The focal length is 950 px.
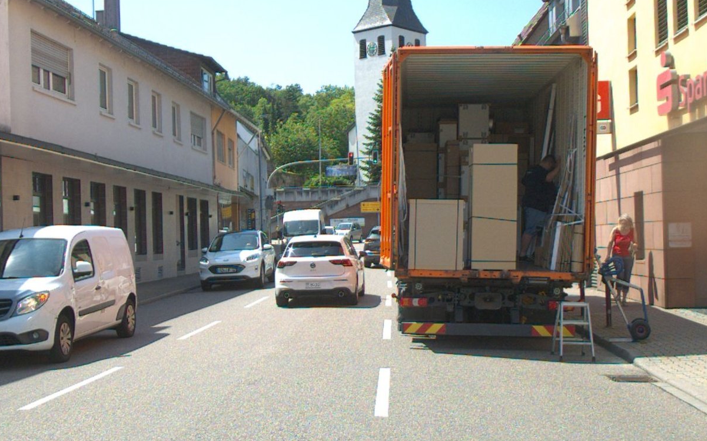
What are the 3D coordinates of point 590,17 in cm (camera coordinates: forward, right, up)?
(2300, 560, 458)

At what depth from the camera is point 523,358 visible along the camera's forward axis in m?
12.1

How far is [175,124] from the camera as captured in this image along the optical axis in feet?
115

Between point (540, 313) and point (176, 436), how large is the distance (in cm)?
850

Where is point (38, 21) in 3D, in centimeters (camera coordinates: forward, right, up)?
(2254, -757, 457)

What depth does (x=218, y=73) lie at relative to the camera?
44.0m

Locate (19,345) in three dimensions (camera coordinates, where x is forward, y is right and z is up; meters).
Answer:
(11.96, -4.29, -1.53)

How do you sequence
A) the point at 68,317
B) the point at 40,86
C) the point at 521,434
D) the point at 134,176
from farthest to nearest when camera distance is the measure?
the point at 134,176
the point at 40,86
the point at 68,317
the point at 521,434

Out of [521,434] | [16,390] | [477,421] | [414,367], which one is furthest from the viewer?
[414,367]

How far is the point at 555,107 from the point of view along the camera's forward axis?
1571 cm

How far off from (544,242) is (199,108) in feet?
83.1

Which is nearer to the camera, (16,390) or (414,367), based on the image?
(16,390)

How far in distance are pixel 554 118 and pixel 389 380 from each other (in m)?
7.18

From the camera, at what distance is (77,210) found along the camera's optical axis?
24.8 m

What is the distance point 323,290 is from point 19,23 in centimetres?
931

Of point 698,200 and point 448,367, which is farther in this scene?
point 698,200

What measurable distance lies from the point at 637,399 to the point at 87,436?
513cm

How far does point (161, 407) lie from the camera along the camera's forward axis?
8395 millimetres

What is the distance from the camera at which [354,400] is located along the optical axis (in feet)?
29.3

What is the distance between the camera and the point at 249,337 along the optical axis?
46.8 feet

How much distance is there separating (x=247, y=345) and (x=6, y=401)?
446cm

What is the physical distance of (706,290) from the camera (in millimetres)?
17556

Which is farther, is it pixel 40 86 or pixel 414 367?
pixel 40 86
